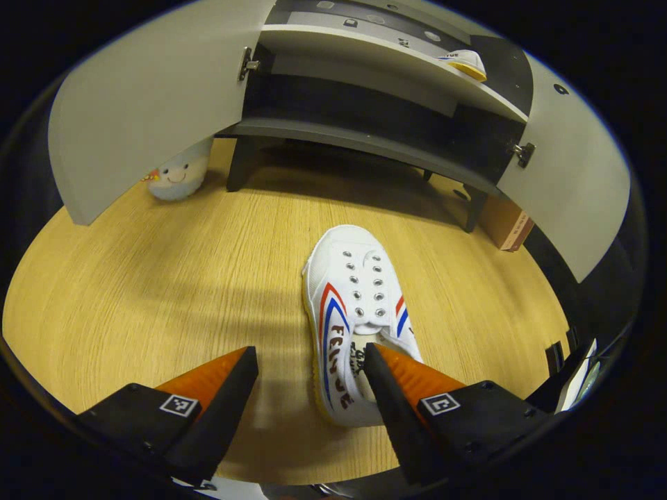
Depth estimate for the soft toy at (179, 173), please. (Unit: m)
0.226 m
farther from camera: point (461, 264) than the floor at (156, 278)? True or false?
true
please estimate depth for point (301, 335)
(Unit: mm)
187 mm
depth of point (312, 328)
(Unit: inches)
6.9 in
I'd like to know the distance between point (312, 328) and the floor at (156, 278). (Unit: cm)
17.3 cm
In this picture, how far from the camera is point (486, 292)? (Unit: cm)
29.6 cm
